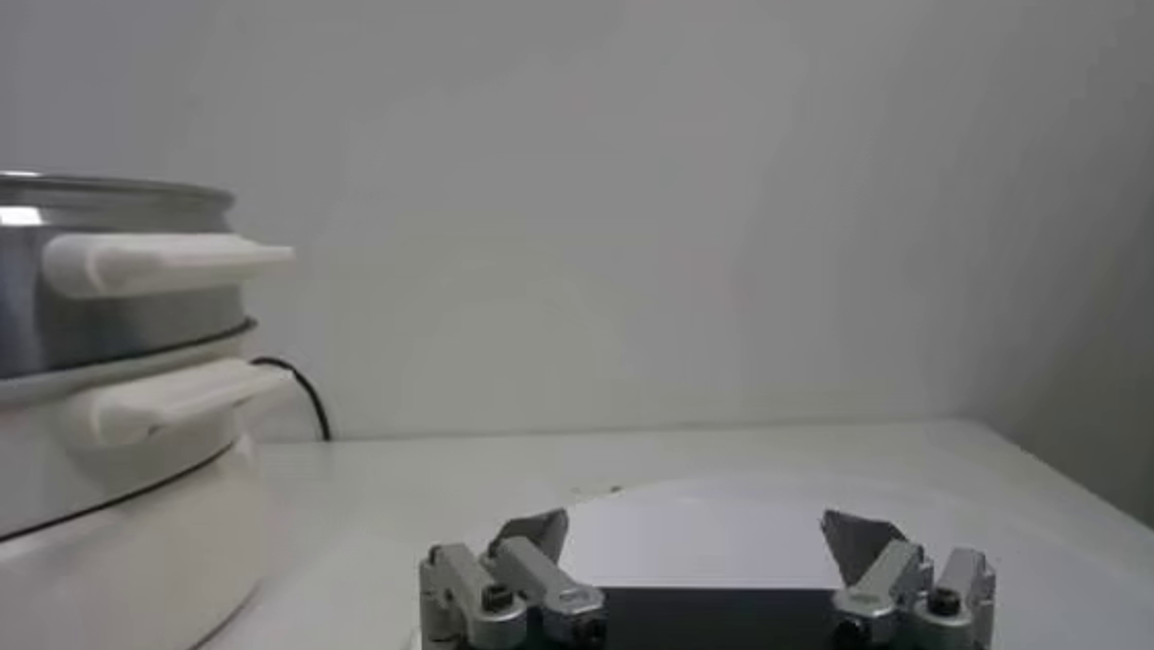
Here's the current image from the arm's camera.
Measure the width of the white handle at pixel 97,266 from the image. Roughly is fine. Tell me briefly. Answer: Looks like 2cm.
Depth to the white handle at pixel 97,266, please. Roughly is fine. Answer in a sentence. Answer: I'd say 25cm.
